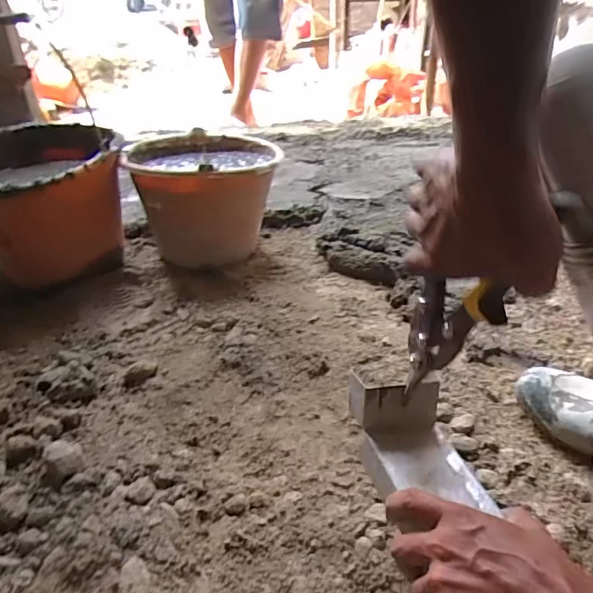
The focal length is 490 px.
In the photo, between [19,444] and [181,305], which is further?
[181,305]

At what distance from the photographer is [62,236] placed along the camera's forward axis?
30.14 inches

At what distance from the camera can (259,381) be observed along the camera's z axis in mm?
655

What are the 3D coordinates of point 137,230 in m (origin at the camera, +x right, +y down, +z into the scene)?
(-0.326, -0.137, 1.015)

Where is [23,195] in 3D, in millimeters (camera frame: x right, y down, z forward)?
(-383, -142, 694)

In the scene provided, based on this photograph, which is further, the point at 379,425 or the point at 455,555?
the point at 379,425

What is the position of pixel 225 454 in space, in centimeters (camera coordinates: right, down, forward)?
(-8.2, 18.3, 57.2)

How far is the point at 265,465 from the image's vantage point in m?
0.556

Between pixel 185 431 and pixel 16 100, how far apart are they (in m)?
1.277

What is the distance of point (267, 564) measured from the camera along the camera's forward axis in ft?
1.508

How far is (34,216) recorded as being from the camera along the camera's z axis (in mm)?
721

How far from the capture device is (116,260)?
94.5 cm

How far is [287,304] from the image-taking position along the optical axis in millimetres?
803

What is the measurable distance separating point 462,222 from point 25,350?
0.648 meters

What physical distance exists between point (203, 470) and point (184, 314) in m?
0.286

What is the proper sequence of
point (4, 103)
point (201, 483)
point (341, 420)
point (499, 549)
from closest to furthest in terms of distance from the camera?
point (499, 549) < point (201, 483) < point (341, 420) < point (4, 103)

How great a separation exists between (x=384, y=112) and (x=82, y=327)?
150.6 cm

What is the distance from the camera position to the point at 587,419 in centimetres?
54.0

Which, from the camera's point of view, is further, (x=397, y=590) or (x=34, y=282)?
(x=34, y=282)

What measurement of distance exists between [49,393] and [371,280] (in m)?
0.532

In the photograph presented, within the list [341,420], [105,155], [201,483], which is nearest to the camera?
[201,483]

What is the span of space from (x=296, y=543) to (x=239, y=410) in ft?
0.613

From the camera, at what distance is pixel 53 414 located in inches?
23.20
